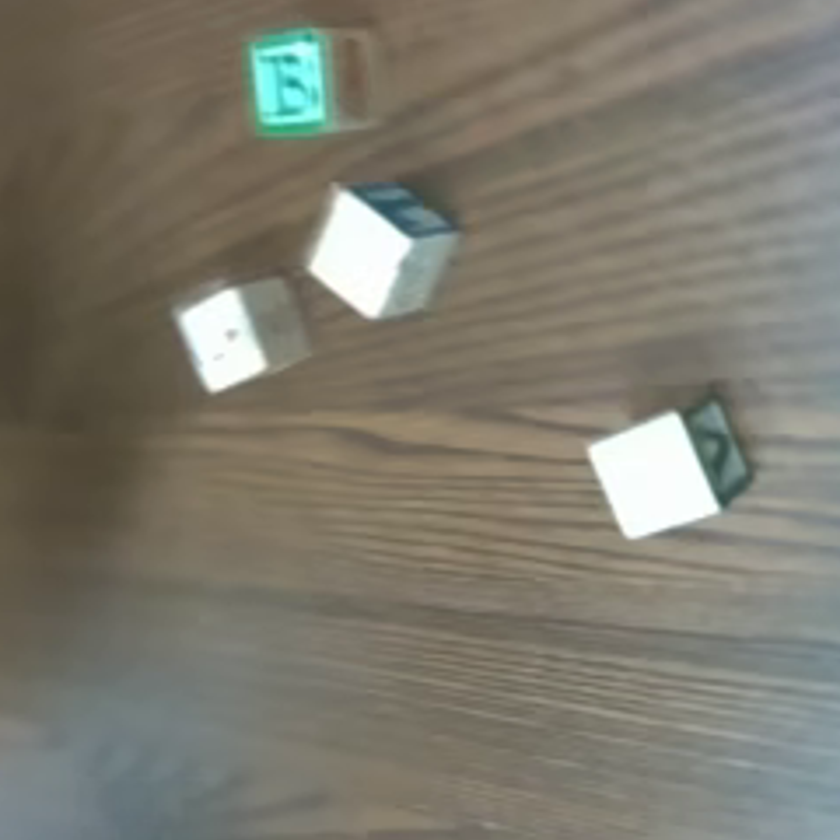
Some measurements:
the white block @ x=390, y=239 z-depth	34.6 centimetres
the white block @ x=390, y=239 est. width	4.1 centimetres
